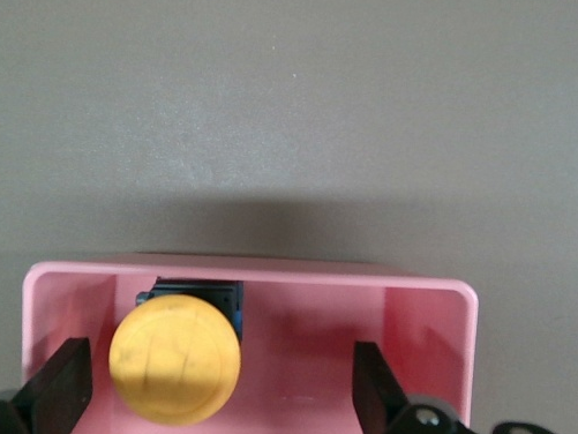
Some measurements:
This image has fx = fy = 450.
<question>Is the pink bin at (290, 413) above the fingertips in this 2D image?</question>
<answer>No.</answer>
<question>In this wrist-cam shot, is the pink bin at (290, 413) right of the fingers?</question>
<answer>Yes.</answer>
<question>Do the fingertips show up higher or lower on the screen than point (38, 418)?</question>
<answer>Higher.</answer>
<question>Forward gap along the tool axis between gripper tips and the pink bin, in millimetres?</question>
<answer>About 39 millimetres.</answer>
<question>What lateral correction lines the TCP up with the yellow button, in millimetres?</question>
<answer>Left by 13 millimetres.</answer>
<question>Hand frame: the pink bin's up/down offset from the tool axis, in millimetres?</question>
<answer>Down by 50 millimetres.</answer>
